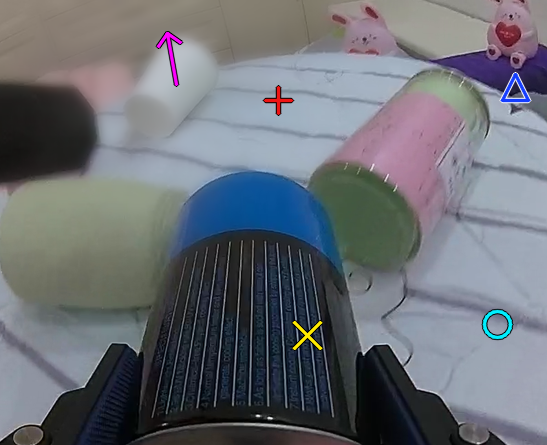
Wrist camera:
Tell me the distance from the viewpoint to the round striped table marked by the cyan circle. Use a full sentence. The depth at the round striped table marked by the cyan circle is 179 mm.
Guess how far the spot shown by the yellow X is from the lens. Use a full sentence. From where the picture was taken, the spot shown by the yellow X is about 94 mm away.
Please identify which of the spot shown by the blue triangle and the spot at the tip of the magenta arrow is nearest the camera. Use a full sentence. The nearer to the camera, of the spot shown by the blue triangle and the spot at the tip of the magenta arrow, is the spot shown by the blue triangle.
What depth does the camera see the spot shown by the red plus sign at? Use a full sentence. Along the camera's viewing axis, the spot shown by the red plus sign is 391 mm out.
